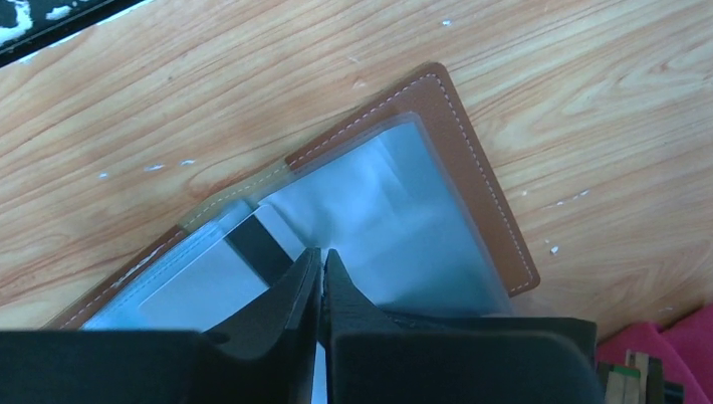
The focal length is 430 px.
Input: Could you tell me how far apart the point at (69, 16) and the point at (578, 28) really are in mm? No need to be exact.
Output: 151
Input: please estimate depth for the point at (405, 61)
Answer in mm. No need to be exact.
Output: 134
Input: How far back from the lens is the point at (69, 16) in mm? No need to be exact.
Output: 115
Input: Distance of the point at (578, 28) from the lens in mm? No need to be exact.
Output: 138
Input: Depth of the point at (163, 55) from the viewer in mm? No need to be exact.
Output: 123
